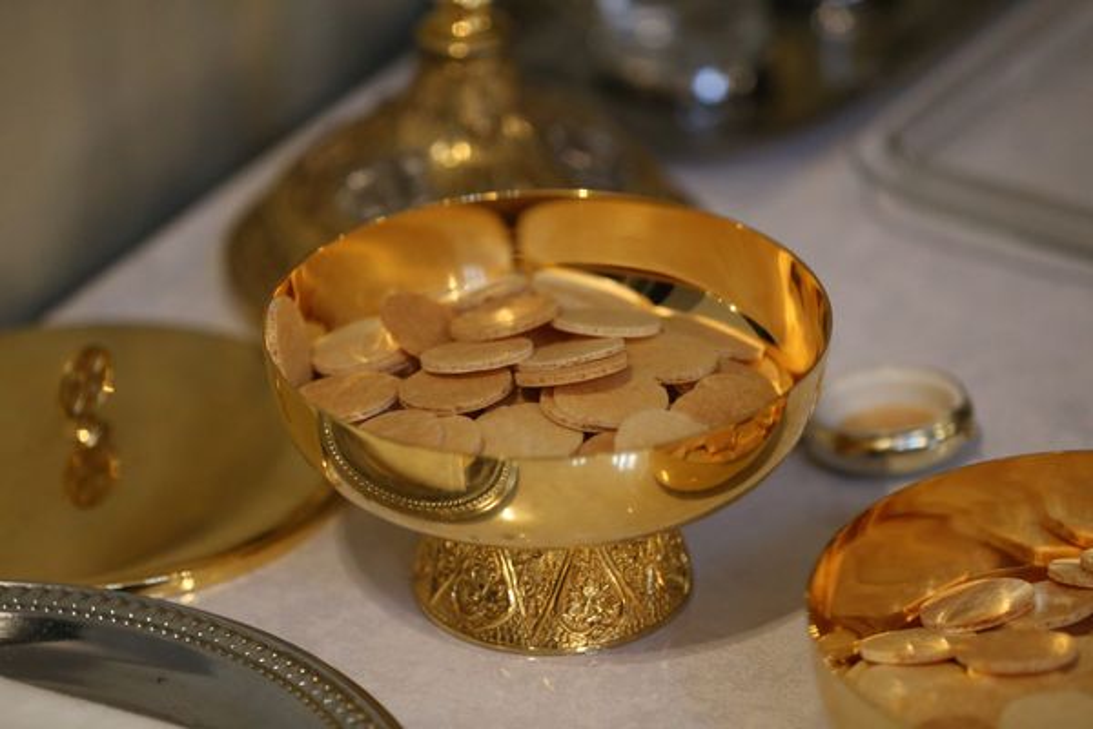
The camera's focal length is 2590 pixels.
- What's the as-the-crow-flies distance from the small round silver dish @ (x=889, y=421) to the ciborium foot @ (x=552, y=593) (m)? Return JSON.
- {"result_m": 0.147}
- What's the as-the-crow-flies distance from the stack of communion wafers @ (x=525, y=372) to point (x=1059, y=314) (m)? Return JSON.
- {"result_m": 0.251}
- What's the as-the-crow-flies distance from point (x=864, y=578) to point (x=388, y=491) (m)? Return JSON.
- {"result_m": 0.125}
- is the camera less than 1.8 metres away from point (x=212, y=487)
Return JSON.
- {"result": true}
- How far away does the small round silver dish @ (x=889, y=421) sit from the point where this was shot (m)? Return JSON.
- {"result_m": 0.778}
